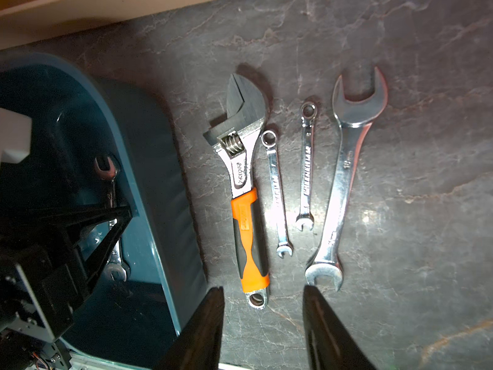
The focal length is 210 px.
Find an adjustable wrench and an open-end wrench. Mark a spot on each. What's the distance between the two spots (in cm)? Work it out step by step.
Adjustable wrench: at (232, 137), depth: about 16.3 cm
Open-end wrench: at (308, 108), depth: about 15.4 cm
Offset in the image plane: about 6.0 cm
Depth offset = 16.3 - 15.4 = 0.9 cm
Total distance = sqrt(offset in the image plane^2 + depth offset^2) = sqrt(6.0^2 + 0.9^2) = 6.1 cm
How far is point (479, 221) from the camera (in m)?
0.149
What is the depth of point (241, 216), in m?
0.180
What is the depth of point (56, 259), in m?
0.151
